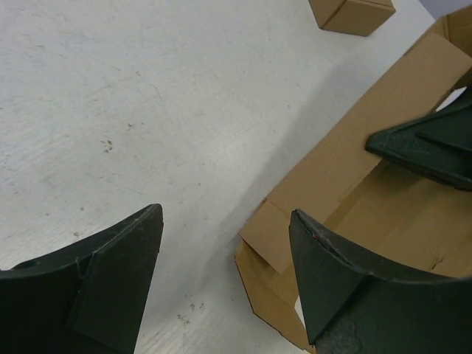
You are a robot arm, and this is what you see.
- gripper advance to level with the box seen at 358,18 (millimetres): 342
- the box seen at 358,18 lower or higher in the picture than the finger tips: higher
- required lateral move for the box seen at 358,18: right
